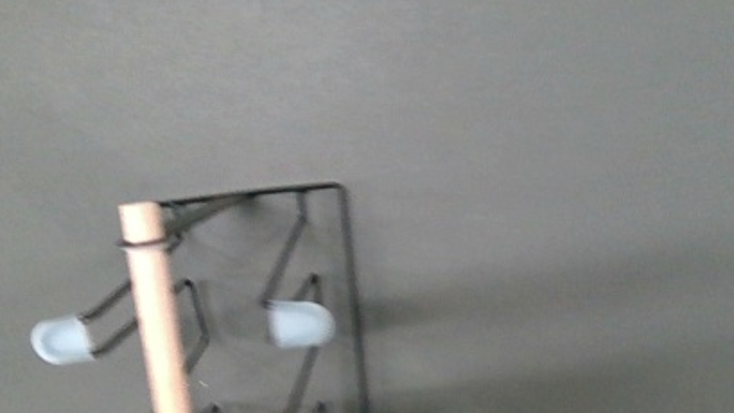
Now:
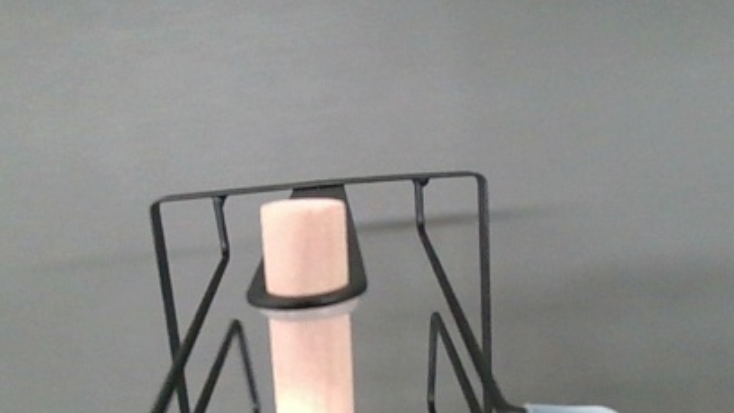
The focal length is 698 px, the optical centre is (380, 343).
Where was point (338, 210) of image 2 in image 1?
moved
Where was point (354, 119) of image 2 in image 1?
out of view
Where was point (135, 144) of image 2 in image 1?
[479, 5]
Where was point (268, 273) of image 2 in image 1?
moved
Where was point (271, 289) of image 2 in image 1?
moved
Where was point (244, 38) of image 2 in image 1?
out of view
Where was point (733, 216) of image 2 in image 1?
out of view
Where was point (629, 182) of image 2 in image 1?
out of view
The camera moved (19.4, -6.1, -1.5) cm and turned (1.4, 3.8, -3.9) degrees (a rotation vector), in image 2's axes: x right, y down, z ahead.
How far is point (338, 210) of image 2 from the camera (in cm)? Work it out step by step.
In image 1: it moved, so can't triangulate
Depth: about 10.9 cm
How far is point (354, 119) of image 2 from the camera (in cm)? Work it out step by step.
In image 1: out of view, so can't triangulate
Depth: about 42.3 cm
